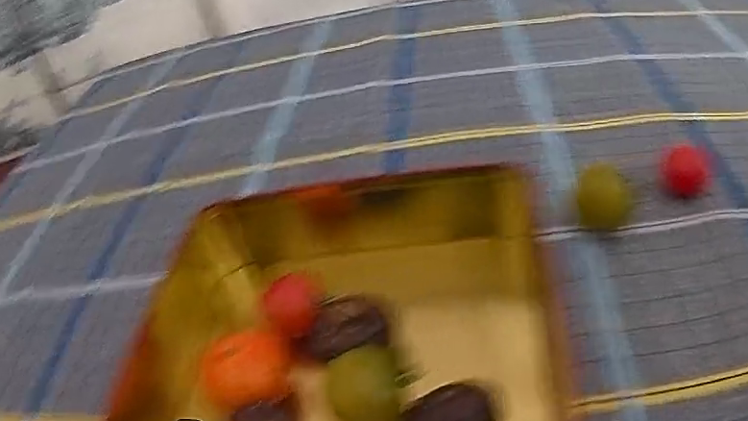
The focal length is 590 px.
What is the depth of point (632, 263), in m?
0.28
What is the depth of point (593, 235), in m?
0.30
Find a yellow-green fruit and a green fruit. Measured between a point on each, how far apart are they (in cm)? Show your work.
Yellow-green fruit: at (603, 198), depth ≈ 28.7 cm
Green fruit: at (363, 376), depth ≈ 22.5 cm
Gap in the image plane ≈ 14.1 cm
Depth gap = 28.7 - 22.5 = 6.2 cm
Distance = √(gap in the image plane² + depth gap²) = √(14.1² + 6.2²) = 15.4 cm
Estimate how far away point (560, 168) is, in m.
0.35
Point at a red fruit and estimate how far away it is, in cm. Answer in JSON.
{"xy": [683, 168], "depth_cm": 29.9}
